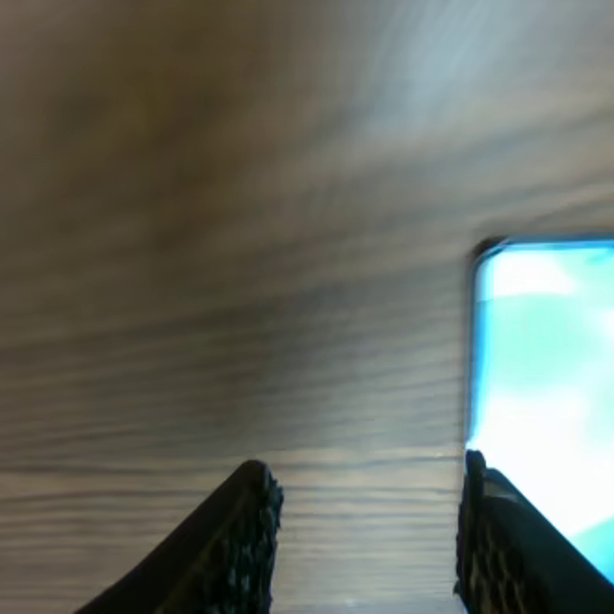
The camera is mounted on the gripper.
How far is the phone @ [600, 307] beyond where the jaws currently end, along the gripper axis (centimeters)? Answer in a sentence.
Only counting the approach direction, the phone is forward of the fingertip plane by 10.1 centimeters.
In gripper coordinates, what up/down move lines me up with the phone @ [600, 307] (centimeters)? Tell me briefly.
It's 2.1 centimeters down.
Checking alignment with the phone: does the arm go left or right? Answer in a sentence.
In this image, the phone sits on the gripper's right.
